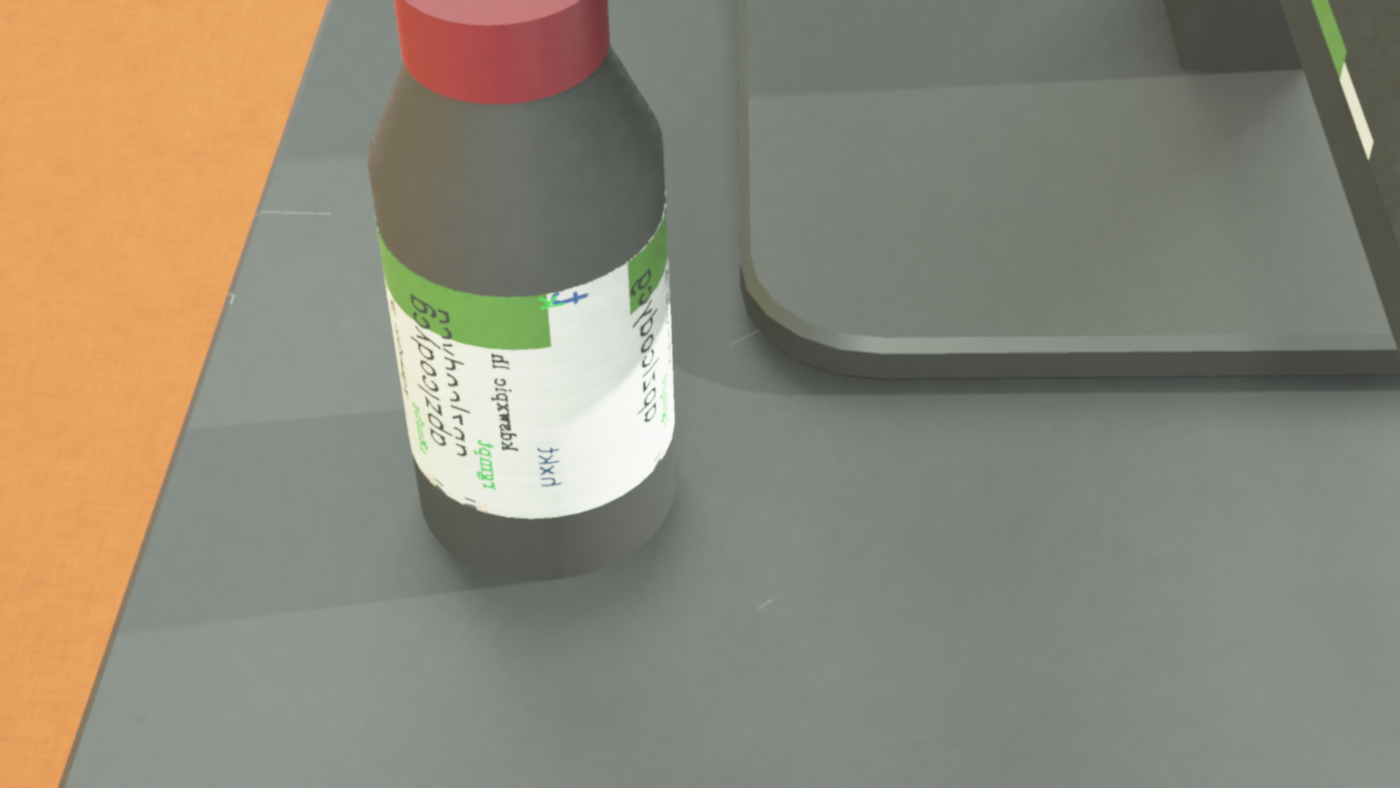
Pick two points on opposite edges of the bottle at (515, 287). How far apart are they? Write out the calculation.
True size ≈ 4.3 cm
Endpoints: (387, 293), (668, 282)
Size in pixels = sqrt((668 - 387)^2 + (293 - 282)^2) = 281 px
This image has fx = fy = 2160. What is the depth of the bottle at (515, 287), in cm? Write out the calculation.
Depth = focal length * true size / size in pixels = 2160 * 4.3 / 281 = 33.1 cm
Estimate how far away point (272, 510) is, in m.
0.369
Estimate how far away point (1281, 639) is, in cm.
34.5
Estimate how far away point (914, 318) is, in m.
0.387
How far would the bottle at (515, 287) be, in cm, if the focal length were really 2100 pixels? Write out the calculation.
Depth = focal length * true size / size in pixels = 2100 * 4.3 / 281 = 32.1 cm
